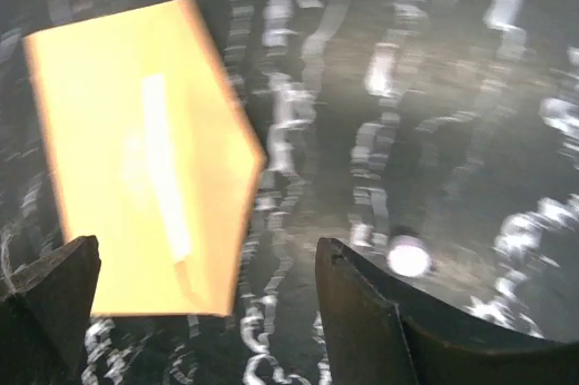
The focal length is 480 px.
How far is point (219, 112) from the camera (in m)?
0.323
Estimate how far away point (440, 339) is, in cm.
6.8
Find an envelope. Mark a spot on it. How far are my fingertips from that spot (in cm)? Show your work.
Where the fingertips would meet: pixel (203, 247), depth ≈ 14.9 cm
Envelope: pixel (154, 150), depth ≈ 34.3 cm
Forward = object depth - fingertip depth = 34.3 - 14.9 = 19.4 cm
Right of the fingertips ≈ -4.5 cm
Down from the fingertips ≈ -4.5 cm
Distance = sqrt(forward^2 + right^2 + down^2) = sqrt(19.4^2 + (-4.5)^2 + (-4.5)^2) = 20.4 cm
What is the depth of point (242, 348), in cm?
35.4
